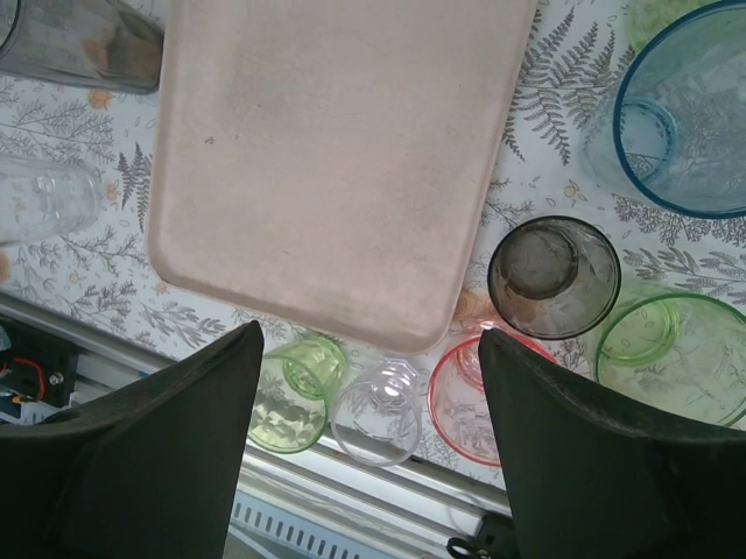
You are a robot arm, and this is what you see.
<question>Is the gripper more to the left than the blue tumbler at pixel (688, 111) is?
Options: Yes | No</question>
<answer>Yes</answer>
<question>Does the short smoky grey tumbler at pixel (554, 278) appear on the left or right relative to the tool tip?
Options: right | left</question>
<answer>right</answer>
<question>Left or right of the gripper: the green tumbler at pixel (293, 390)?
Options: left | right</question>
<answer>left</answer>
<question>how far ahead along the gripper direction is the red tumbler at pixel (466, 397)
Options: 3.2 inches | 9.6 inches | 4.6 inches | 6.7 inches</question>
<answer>3.2 inches</answer>
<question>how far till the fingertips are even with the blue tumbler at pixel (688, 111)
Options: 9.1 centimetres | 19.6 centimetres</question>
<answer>19.6 centimetres</answer>
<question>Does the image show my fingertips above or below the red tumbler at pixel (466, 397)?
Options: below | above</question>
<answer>above</answer>
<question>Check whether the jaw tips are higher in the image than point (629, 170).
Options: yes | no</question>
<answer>no</answer>
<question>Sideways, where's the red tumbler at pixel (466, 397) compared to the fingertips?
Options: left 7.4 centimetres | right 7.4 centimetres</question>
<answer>right 7.4 centimetres</answer>
